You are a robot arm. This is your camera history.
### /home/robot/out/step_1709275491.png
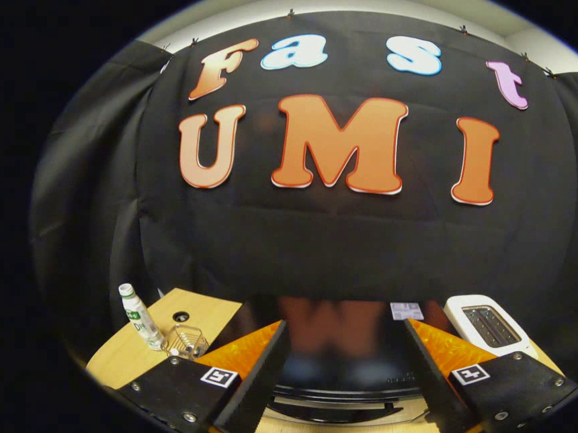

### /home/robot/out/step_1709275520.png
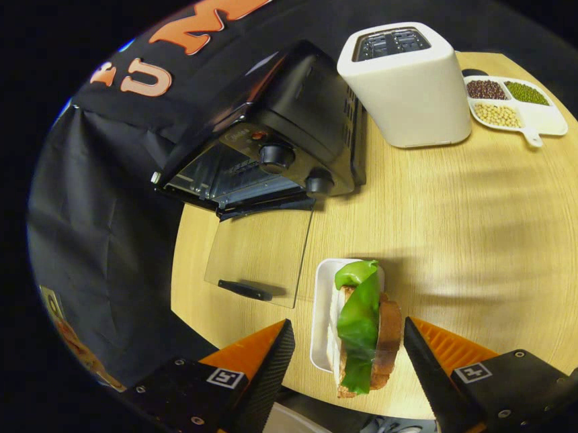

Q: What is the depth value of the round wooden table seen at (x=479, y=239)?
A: 0.180m
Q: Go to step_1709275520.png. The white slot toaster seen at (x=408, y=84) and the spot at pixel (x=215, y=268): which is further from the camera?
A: the spot at pixel (x=215, y=268)
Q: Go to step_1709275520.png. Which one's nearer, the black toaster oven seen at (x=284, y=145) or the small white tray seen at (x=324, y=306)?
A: the black toaster oven
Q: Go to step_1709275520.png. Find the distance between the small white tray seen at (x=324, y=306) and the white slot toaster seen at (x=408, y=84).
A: 0.303m
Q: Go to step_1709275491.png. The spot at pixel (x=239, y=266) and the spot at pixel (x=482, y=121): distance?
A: 0.905m
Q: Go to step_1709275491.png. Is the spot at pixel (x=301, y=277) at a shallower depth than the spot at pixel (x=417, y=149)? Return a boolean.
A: false
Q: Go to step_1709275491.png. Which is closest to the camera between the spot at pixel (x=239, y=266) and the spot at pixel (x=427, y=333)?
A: the spot at pixel (x=427, y=333)
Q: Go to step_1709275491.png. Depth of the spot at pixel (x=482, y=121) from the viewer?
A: 0.387m
